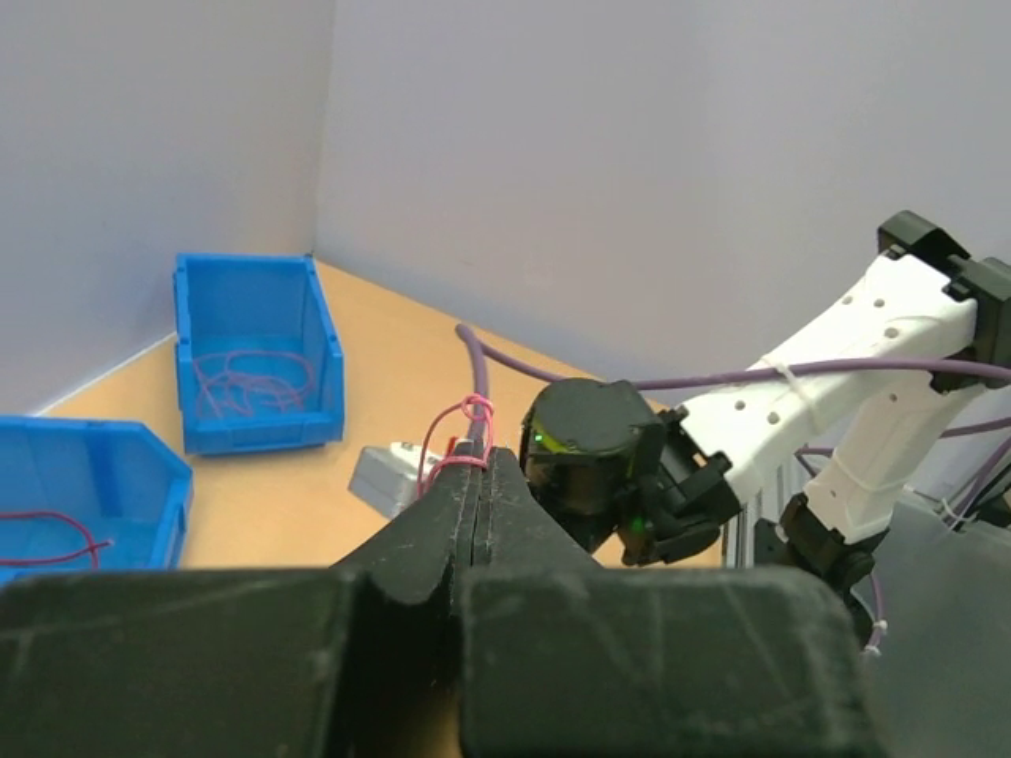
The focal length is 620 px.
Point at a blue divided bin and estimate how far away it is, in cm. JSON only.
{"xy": [258, 348], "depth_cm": 77.1}
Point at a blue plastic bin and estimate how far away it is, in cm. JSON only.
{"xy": [106, 474], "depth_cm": 51.2}
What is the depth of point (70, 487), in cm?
51.3
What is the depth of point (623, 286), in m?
0.878
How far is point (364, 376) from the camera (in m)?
0.792
